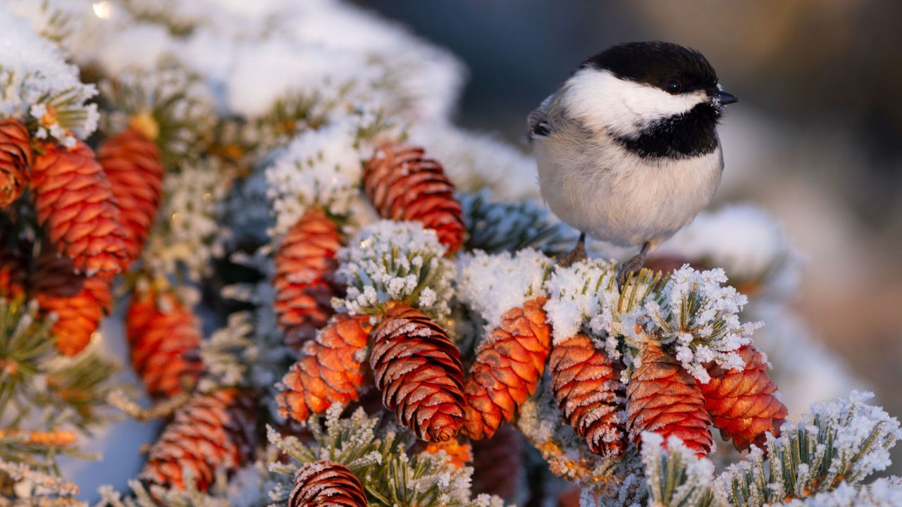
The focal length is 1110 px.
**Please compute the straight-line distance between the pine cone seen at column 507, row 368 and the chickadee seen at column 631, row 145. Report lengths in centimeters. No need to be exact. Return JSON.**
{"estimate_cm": 10}

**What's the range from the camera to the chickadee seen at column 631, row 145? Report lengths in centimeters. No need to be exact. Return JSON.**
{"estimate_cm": 34}

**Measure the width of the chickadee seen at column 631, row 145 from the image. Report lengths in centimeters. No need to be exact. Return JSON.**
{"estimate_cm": 6}

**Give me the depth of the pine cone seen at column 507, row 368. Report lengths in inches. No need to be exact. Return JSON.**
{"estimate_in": 11}

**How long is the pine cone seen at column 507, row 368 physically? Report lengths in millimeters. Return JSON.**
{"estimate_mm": 38}

